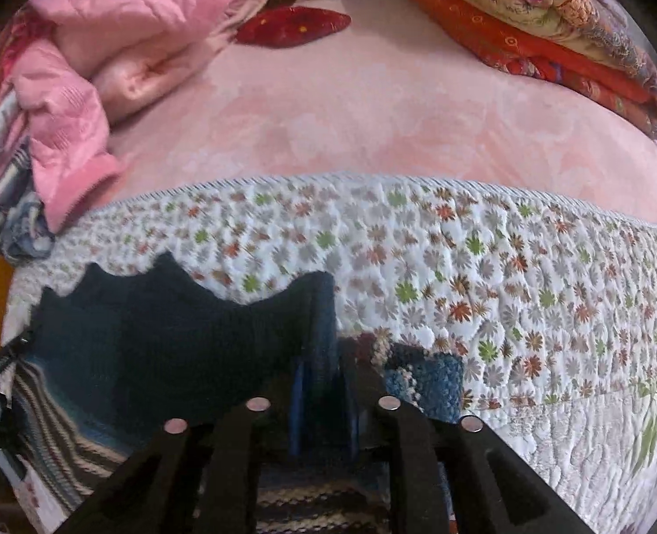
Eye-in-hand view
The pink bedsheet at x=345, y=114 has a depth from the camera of 23cm.
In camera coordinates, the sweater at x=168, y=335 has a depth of 15cm.
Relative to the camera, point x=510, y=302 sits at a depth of 14cm.
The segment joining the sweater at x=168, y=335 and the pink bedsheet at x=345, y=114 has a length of 24cm.
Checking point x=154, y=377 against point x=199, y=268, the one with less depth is point x=154, y=377.
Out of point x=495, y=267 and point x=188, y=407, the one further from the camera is point x=495, y=267.
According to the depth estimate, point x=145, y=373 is 14cm from the camera.
